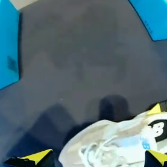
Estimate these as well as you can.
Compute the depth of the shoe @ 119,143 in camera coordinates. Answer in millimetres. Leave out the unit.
195

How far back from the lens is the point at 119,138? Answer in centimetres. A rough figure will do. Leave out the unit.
20

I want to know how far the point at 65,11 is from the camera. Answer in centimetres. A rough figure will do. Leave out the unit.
39

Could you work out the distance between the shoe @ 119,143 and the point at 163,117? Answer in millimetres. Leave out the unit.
103

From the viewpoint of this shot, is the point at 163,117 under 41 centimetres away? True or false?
True.

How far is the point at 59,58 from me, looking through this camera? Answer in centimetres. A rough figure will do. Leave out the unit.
35

